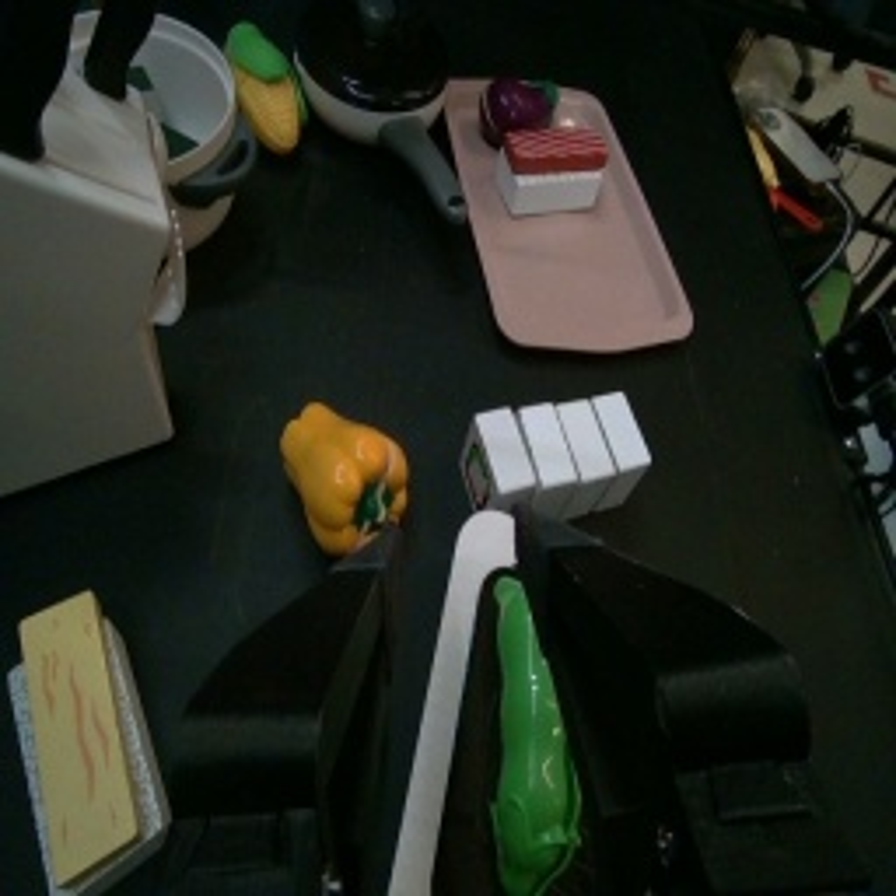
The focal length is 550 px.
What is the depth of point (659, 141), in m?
0.48
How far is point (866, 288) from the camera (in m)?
1.42
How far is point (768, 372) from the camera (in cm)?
38.0
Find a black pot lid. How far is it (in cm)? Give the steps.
Pixel: (407, 68)
Edges: (299, 56), (446, 56)
Apparent span = 446 − 299 = 147 px
Real span ≈ 10.4 cm
Depth = focal length × real span ÷ apparent span = 550 × 10.4 ÷ 147 = 38.9 cm
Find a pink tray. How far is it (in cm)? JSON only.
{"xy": [603, 278], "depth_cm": 38.7}
